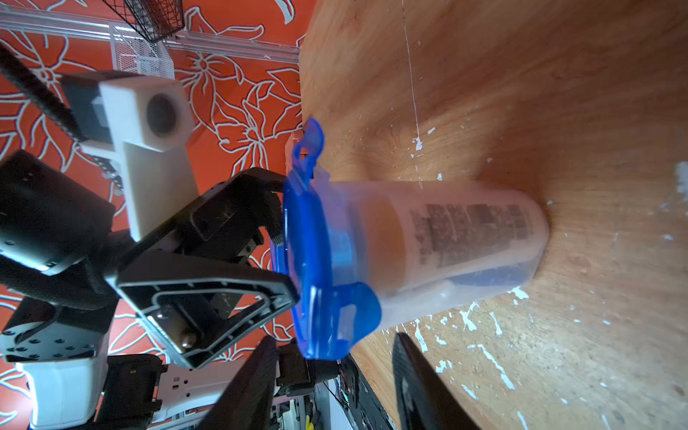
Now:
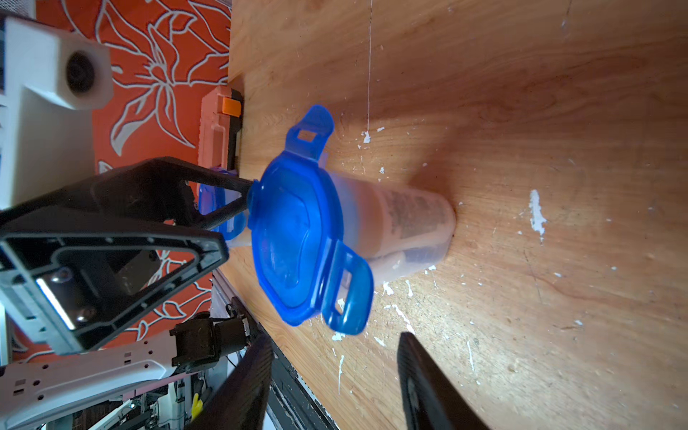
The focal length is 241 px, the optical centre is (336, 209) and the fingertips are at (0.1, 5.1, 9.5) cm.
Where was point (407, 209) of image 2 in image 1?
[452, 227]
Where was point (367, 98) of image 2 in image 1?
[413, 101]
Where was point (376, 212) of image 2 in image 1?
[395, 238]
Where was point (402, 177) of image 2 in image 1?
[463, 181]
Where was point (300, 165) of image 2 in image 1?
[297, 193]
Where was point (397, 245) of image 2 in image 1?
[436, 275]
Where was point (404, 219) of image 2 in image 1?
[444, 242]
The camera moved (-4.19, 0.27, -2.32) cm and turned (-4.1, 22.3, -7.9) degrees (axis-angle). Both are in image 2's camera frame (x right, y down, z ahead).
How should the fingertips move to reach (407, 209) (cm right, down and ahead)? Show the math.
Match in image 1: (452, 227)
Lens distortion: small
Corrected for the turn = (452, 227) rotated by (4.1, -22.3, 7.9) degrees = (348, 217)
Disparity in x = 348 - 407 = -59 px
Pixels from centre = 348 - 336 = 12 px
Depth = (focal length * move right - pixels from centre * move ahead) / disparity = (241 * (-4.19) - 12 * (-2.32)) / (-59) = (-1009.79 - (-27.84)) / (-59) = -981.95 / (-59) = 16.6 cm
Right of the camera = (x - centre x) * depth / focal length = (407 - 336) * 16.6 / 241 = 4.9 cm
Down from the camera = (y - centre y) * depth / focal length = (209 - 209) * 16.6 / 241 = 0.0 cm
Offset = (right, down, depth) - fingertips = (4.9, 0.0, 16.6) - (0.1, 5.1, 9.5) = (4.8, -5.1, 7.1) cm
Between the fingers? no
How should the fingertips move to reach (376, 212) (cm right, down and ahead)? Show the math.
Match in image 1: (395, 238)
Lens distortion: small
Corrected for the turn = (395, 238) rotated by (4.1, -22.3, 7.9) degrees = (297, 221)
Disparity in x = 297 - 376 = -79 px
Pixels from centre = 297 - 336 = -39 px
Depth = (focal length * move right - pixels from centre * move ahead) / disparity = (241 * (-4.19) - (-39) * (-2.32)) / (-79) = (-1009.79 - 90.48) / (-79) = -1100.27 / (-79) = 13.9 cm
Right of the camera = (x - centre x) * depth / focal length = (376 - 336) * 13.9 / 241 = 2.3 cm
Down from the camera = (y - centre y) * depth / focal length = (212 - 209) * 13.9 / 241 = 0.2 cm
Offset = (right, down, depth) - fingertips = (2.3, 0.2, 13.9) - (0.1, 5.1, 9.5) = (2.2, -4.9, 4.4) cm
Between the fingers? no
